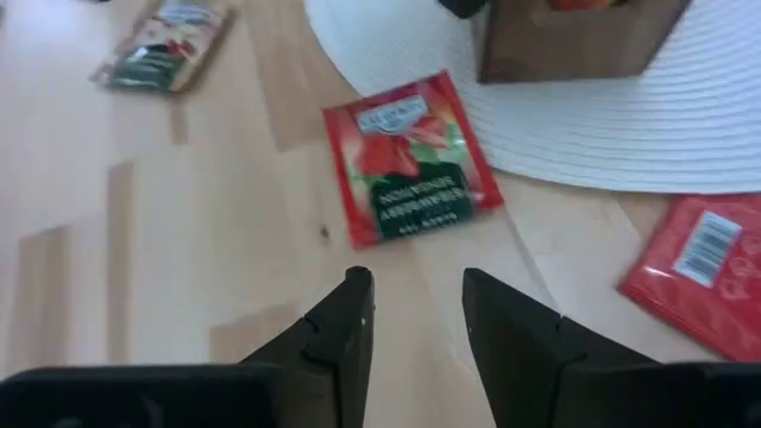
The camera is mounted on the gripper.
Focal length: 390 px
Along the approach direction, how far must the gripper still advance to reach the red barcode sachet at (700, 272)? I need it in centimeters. It's 2.9 cm.
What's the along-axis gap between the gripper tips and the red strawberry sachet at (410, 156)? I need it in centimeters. Around 7.8 cm to go.
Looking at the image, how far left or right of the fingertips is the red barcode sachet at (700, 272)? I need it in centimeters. I'd say 10.7 cm to the right.
